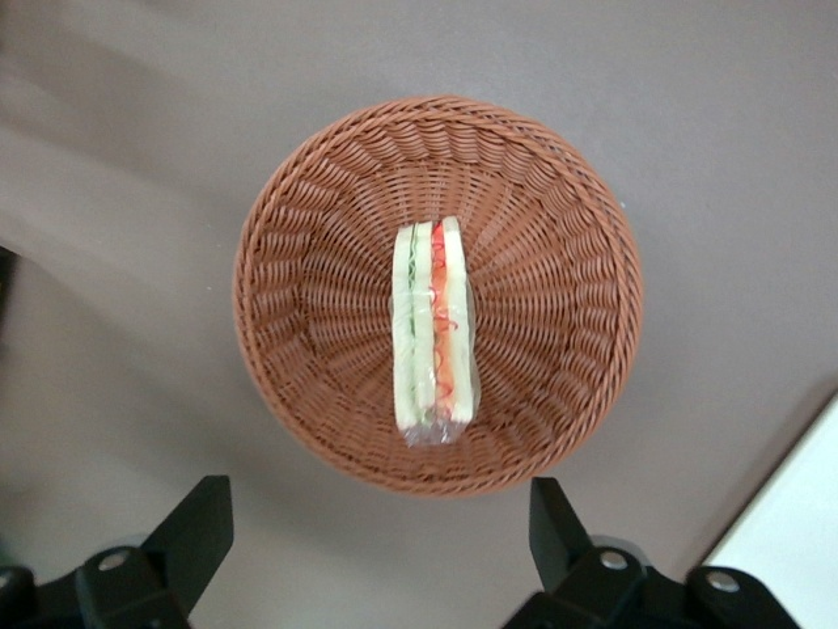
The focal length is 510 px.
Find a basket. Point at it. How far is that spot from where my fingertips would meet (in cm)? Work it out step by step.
Where the fingertips would meet: at (384, 484), depth ≈ 16.3 cm
Basket: at (551, 254), depth ≈ 38.4 cm
Forward = object depth - fingertip depth = 38.4 - 16.3 = 22.1 cm
Right of the fingertips ≈ 11.0 cm
Down from the fingertips ≈ -10.3 cm
Distance = √(forward² + right² + down²) = √(22.1² + 11.0² + (-10.3)²) = 26.7 cm
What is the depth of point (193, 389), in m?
0.463
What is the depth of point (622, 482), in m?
0.439
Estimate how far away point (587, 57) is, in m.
0.358
